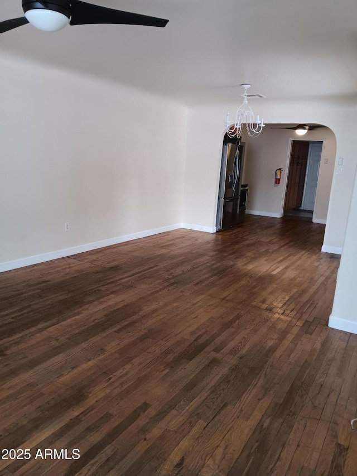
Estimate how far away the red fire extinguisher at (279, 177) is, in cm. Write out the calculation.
Edges: (279, 168), (276, 184)
True span ≈ 43.7 cm
Span in pixels = √((279 - 276)² + (184 - 168)²) = 16 px
Focal length ≈ 340 px
Distance from the camera = focal length × true span / span in pixels = 340 × 43.7 / 16 = 928.6 cm
